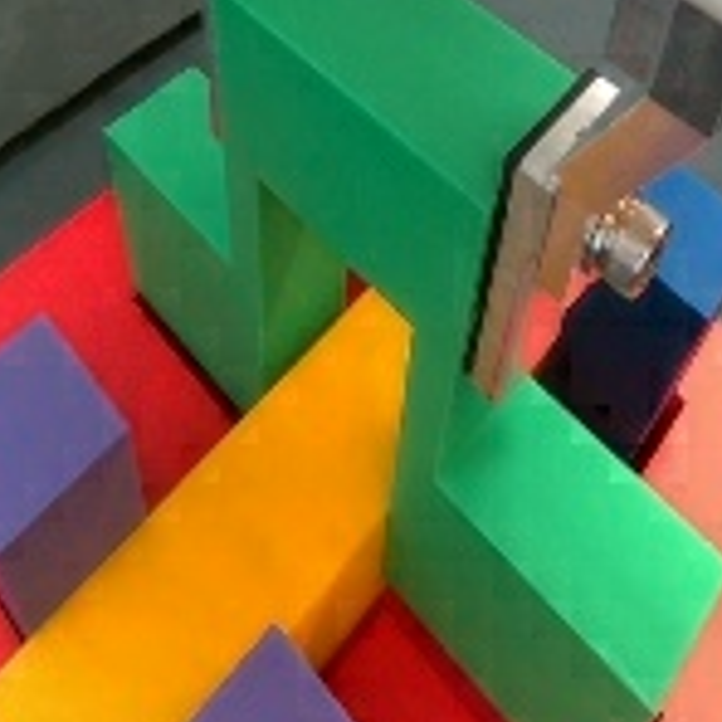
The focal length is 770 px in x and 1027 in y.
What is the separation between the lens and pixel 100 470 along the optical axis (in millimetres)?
142

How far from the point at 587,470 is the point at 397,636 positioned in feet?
0.19

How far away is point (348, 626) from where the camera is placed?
18.4 cm

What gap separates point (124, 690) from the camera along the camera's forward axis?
0.15m

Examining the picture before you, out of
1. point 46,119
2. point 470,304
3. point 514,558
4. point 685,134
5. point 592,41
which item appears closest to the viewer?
point 685,134

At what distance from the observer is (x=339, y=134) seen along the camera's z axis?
0.13 metres

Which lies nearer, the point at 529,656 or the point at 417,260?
the point at 417,260

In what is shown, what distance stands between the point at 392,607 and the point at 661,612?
0.219 ft

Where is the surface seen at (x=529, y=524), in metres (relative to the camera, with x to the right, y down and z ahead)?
(0.033, 0.024, 0.153)

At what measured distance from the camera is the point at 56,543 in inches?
5.59

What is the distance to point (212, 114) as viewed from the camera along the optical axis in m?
0.16

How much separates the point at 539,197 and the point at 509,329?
2.1cm

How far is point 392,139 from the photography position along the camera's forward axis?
0.12 meters

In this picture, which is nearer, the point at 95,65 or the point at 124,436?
the point at 124,436

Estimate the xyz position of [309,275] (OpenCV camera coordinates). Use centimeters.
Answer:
(-1.3, -1.6, 18.9)

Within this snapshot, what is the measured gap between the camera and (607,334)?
195 mm

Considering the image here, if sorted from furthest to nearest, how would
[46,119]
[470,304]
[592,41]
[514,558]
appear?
[592,41] > [46,119] > [514,558] > [470,304]

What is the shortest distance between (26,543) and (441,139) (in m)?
0.09

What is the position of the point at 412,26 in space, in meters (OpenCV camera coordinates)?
(0.009, -0.044, 0.134)

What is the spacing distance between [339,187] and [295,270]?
0.05 m

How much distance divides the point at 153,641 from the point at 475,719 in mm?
79

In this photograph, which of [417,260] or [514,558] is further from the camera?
[514,558]

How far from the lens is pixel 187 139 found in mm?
202
